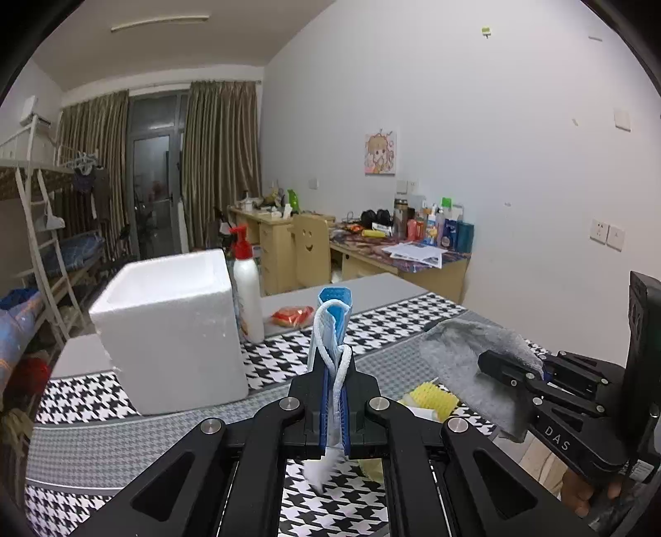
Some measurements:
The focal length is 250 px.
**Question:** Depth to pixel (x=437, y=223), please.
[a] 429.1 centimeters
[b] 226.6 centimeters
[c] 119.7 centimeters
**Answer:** c

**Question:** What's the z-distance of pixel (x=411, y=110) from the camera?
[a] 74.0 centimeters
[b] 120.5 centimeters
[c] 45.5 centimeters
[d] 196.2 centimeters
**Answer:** b

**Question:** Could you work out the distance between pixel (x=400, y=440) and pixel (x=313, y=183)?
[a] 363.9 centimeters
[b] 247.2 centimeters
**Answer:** b

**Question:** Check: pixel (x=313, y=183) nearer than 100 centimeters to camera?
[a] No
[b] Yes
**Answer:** a

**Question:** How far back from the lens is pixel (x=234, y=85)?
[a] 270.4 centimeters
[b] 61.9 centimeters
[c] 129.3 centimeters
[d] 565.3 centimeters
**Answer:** a

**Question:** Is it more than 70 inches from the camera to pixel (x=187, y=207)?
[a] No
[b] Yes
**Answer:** b

